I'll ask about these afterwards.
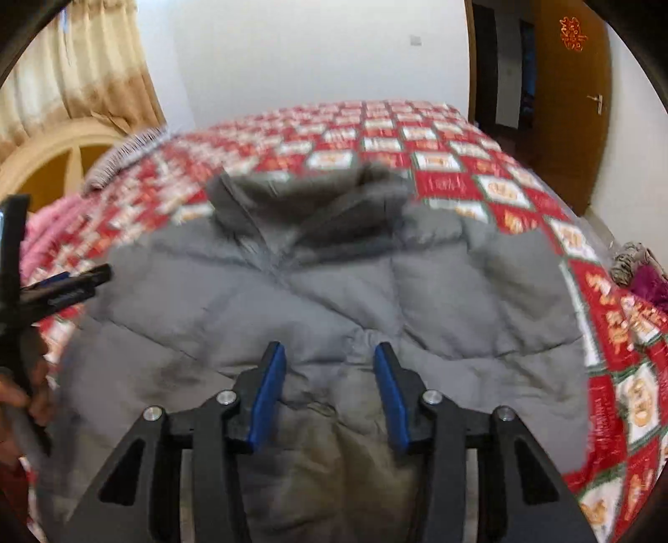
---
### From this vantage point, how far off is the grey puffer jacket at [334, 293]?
The depth is 18.7 cm.

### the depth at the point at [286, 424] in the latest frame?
That's 13.0 cm.

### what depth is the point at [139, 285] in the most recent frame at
22.1 cm from the camera.

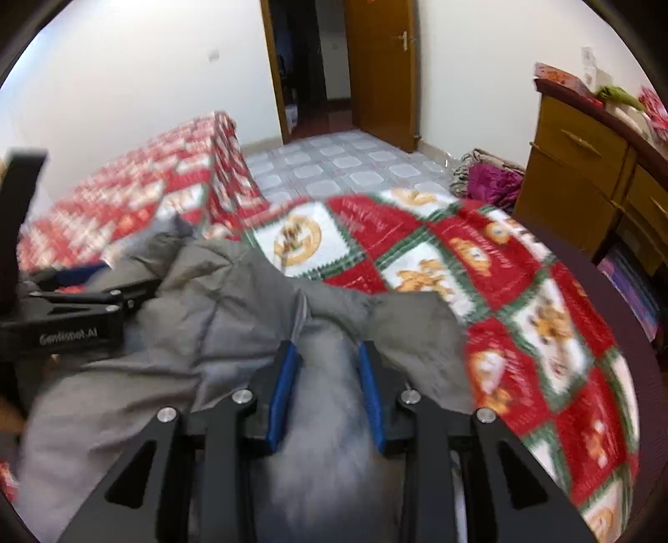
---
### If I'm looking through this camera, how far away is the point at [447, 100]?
It's about 120.4 cm away.

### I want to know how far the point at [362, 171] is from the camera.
Approximately 149.2 cm.

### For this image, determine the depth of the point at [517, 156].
Depth: 92.6 cm.

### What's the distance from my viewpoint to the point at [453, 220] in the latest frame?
The depth is 22.2 cm.

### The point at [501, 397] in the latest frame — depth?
Approximately 12.6 cm.

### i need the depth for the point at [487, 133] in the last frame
That's 105.4 cm.

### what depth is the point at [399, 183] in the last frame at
133.8 cm or so.

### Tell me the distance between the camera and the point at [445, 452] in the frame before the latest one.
About 5.1 cm from the camera.

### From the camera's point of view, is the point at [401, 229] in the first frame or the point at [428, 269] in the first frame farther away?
Looks like the point at [401, 229] in the first frame.

